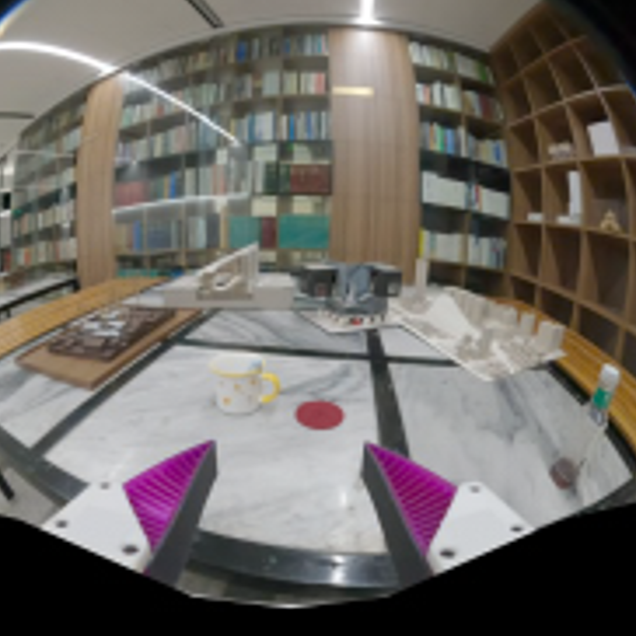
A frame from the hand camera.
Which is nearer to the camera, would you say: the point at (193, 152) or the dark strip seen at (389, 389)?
the dark strip seen at (389, 389)
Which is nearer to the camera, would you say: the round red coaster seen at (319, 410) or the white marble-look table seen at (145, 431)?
the white marble-look table
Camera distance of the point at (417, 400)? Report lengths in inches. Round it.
24 in
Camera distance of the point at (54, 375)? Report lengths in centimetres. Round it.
54 cm
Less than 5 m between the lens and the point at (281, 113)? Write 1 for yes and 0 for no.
1
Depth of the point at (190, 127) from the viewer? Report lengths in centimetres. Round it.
228 cm
